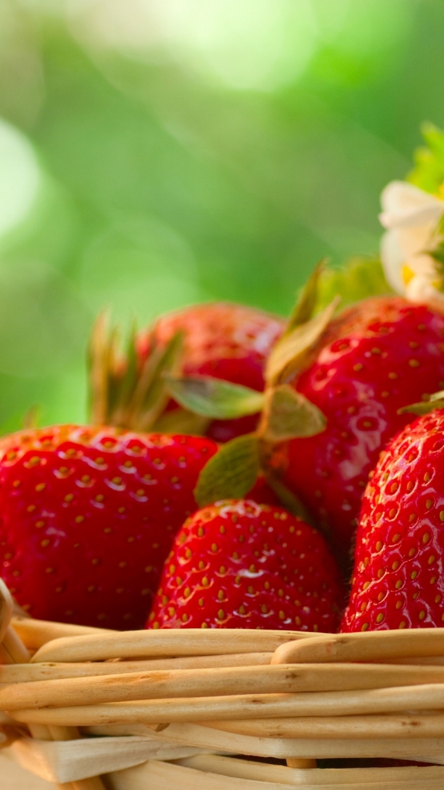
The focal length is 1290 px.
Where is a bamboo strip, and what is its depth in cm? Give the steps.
Position in the image: (164, 645)
Edges: (39, 649), (309, 635)
Apparent size = √((309 − 39)² + (649 − 635)²) = 270 px
True size ≈ 3.3 cm
Depth = focal length × true size ÷ apparent size = 1290 × 3.3 ÷ 270 = 15.8 cm
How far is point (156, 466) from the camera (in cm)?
20.3
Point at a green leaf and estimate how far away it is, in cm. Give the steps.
Position in the image: (214, 397)
Edges: (168, 388), (262, 406)
Apparent size = √((262 − 168)² + (406 − 388)²) = 96 px
True size ≈ 1.6 cm
Depth = focal length × true size ÷ apparent size = 1290 × 1.6 ÷ 96 = 21.5 cm
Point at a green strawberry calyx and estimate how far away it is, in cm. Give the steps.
Position in the image: (271, 406)
Edges: (202, 505), (323, 261)
Apparent size = √((323 − 202)² + (505 − 261)²) = 272 px
True size ≈ 4.3 cm
Depth = focal length × true size ÷ apparent size = 1290 × 4.3 ÷ 272 = 20.4 cm
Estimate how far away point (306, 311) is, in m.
0.217
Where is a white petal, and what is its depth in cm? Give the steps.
Position in the image: (393, 261)
Edges: (388, 231), (398, 293)
Apparent size = √((398 − 388)² + (293 − 231)²) = 63 px
True size ≈ 1.1 cm
Depth = focal length × true size ÷ apparent size = 1290 × 1.1 ÷ 63 = 22.5 cm
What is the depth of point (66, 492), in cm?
19.7
